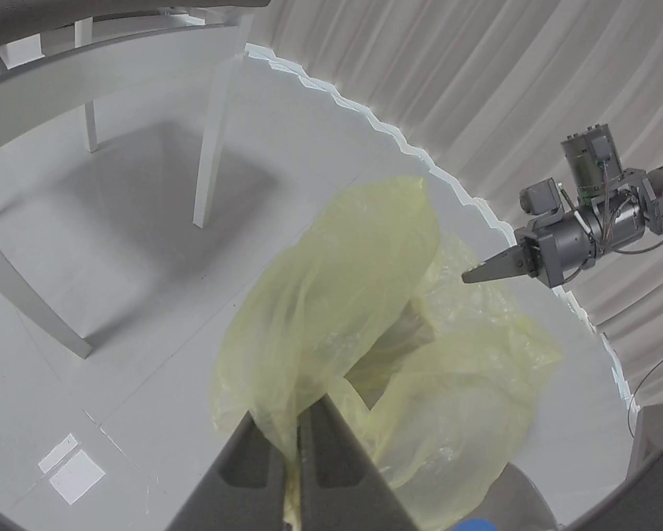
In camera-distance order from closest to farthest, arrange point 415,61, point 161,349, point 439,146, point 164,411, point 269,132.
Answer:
point 164,411
point 161,349
point 269,132
point 415,61
point 439,146

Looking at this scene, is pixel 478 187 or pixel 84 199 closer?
pixel 84 199

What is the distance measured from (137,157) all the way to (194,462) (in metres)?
0.663

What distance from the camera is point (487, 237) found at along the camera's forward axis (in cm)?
116.9

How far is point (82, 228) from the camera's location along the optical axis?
0.382 metres

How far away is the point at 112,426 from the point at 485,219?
5.053 feet

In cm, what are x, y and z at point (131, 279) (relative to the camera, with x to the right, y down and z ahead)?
(-34.9, 3.2, 39.5)

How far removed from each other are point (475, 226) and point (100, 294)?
1340mm

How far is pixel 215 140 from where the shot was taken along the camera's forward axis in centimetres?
35.8

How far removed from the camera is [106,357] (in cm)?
31.8

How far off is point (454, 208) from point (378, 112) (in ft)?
1.992

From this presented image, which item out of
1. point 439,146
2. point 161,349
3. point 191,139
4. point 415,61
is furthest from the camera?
point 439,146

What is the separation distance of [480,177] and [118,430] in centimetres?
155.8

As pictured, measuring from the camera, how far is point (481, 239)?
1.118 meters

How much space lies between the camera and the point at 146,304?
0.391 metres

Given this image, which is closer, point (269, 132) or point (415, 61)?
point (269, 132)

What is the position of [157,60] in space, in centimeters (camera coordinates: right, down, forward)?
(-14.5, -17.7, 16.2)

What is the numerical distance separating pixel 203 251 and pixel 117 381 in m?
0.286

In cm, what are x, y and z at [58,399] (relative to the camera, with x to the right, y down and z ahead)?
(-38.2, 21.0, 24.6)

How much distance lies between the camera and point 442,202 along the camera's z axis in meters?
1.117

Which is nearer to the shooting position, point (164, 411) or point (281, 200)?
point (164, 411)

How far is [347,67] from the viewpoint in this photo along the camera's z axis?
1.167 m

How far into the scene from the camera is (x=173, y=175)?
55.1 centimetres
